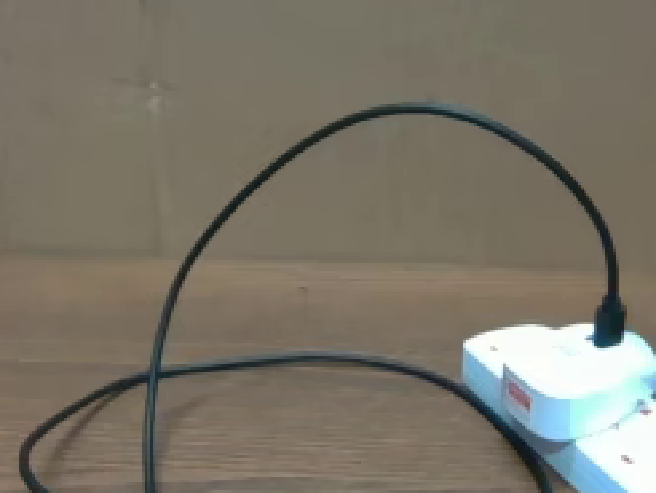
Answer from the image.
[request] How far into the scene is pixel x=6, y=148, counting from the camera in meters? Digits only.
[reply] 0.634
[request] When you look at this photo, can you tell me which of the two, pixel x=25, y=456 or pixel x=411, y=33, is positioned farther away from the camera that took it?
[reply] pixel x=411, y=33
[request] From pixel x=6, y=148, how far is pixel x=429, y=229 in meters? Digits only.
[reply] 0.309
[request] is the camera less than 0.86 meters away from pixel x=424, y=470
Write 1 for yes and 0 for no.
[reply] 1
